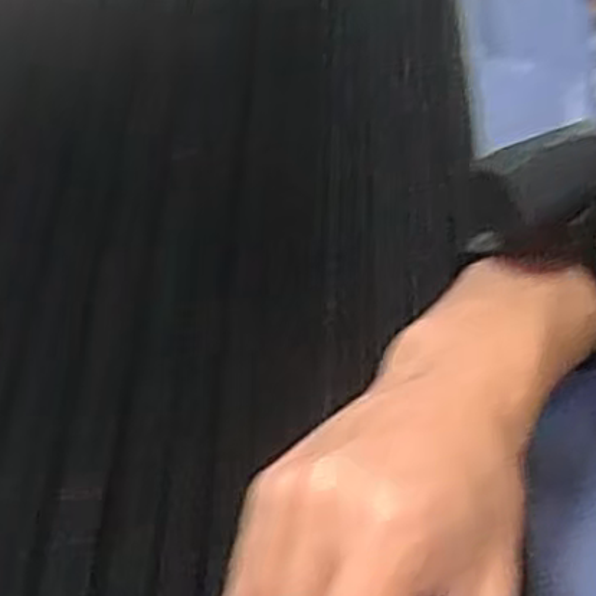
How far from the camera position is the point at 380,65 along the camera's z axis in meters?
0.600

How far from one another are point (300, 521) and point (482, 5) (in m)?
0.417

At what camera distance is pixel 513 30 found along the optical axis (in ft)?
2.011

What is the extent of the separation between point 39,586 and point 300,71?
32.9 centimetres

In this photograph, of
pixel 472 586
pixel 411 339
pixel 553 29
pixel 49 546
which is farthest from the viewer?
pixel 553 29

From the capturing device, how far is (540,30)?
0.617m

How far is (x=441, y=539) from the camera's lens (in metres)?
0.281

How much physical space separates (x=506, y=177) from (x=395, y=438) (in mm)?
107

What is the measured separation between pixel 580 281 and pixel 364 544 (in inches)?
6.04

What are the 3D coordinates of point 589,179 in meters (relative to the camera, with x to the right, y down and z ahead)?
(0.109, -0.044, 0.373)

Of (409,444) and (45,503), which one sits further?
(45,503)

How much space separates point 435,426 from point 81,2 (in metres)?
0.441

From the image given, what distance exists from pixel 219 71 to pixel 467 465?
37.3cm

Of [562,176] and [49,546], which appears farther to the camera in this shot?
[49,546]

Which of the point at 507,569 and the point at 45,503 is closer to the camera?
the point at 507,569

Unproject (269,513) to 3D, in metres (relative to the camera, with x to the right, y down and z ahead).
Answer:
(-0.008, 0.065, 0.307)

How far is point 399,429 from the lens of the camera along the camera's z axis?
0.312m

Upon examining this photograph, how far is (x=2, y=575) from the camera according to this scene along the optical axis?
1.371ft

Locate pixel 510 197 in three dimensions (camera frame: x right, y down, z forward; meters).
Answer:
(0.075, -0.035, 0.354)

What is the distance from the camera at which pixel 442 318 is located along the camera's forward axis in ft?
1.202

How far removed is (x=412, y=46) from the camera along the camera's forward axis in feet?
1.961

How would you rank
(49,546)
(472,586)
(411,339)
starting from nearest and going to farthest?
(472,586) < (411,339) < (49,546)

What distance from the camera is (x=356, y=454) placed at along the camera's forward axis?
30.0cm
